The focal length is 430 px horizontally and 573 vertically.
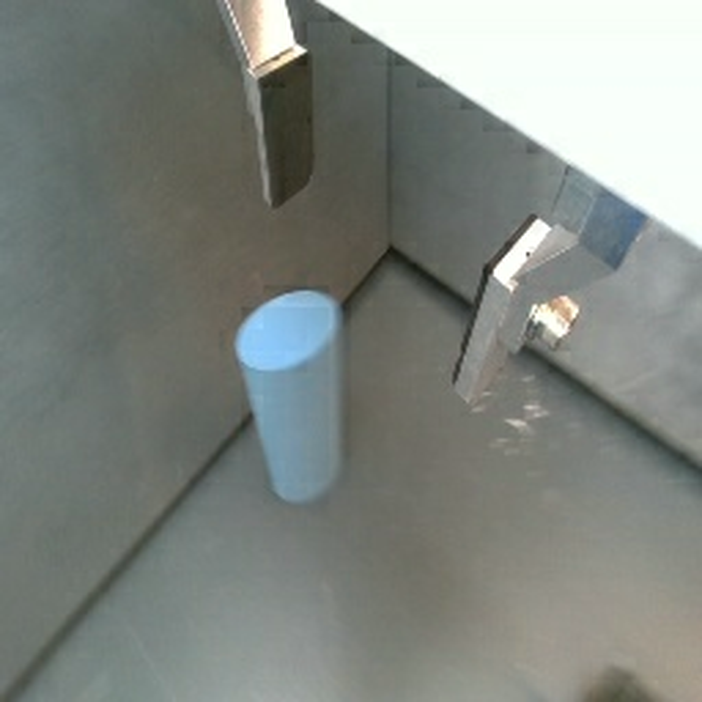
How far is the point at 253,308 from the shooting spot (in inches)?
10.63

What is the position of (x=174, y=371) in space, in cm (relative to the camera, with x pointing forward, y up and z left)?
(24.3, -0.7, 9.6)

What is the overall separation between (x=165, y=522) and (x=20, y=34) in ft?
0.650

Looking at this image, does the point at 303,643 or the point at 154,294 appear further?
the point at 154,294

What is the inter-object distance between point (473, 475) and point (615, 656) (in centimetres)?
9.3

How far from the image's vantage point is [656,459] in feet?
0.842

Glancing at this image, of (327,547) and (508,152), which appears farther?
(508,152)

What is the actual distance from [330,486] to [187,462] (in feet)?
0.273

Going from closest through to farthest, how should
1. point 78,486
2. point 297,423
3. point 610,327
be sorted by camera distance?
point 297,423, point 78,486, point 610,327

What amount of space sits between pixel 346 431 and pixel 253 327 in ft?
0.353

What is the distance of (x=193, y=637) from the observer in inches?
8.54

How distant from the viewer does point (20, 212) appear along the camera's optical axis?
20.3 cm

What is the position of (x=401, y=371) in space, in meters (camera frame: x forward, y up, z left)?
(0.289, -0.009, -0.040)

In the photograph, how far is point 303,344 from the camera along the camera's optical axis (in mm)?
175

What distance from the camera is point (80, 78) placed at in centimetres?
21.7

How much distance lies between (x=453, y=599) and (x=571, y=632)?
59mm

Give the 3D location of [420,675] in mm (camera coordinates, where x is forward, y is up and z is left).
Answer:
(207, -118, -38)

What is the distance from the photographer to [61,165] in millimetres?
212

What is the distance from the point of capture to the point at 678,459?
25.6 cm

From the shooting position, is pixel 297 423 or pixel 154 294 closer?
pixel 297 423

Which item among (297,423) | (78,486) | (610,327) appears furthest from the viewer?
(610,327)

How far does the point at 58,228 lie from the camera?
0.211m

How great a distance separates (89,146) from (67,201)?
0.080 ft
